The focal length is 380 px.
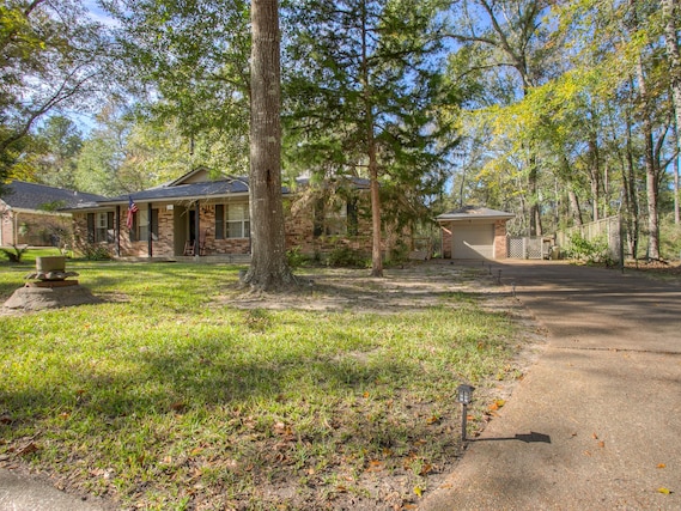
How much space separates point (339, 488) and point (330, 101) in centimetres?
869

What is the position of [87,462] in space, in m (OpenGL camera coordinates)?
(-1.27, -1.04, -1.93)

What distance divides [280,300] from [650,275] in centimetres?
947

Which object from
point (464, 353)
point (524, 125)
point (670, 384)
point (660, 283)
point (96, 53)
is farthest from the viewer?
point (524, 125)

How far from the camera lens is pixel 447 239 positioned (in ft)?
74.7

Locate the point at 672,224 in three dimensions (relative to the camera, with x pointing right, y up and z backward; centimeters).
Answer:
(2785, 262, -3217)

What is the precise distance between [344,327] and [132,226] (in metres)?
16.5

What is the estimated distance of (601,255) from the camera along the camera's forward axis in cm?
1456

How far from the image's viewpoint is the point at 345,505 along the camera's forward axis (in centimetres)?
164

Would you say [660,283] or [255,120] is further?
[660,283]

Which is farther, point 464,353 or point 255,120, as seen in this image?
point 255,120

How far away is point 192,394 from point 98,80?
13.5m

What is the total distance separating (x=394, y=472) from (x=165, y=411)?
4.78ft

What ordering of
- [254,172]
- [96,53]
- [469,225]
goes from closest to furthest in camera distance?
[254,172], [96,53], [469,225]

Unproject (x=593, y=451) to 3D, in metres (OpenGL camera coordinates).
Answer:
(1.31, -1.02, -1.99)

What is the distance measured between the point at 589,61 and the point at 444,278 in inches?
378

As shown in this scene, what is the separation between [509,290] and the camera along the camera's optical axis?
304 inches

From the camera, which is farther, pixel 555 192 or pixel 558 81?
pixel 555 192

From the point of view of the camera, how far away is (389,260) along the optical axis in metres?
13.7

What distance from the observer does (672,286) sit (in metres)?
7.68

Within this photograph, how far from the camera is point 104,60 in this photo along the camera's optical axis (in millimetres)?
11794

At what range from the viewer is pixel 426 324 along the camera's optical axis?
4.54 metres

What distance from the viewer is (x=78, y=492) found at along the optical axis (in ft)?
5.74
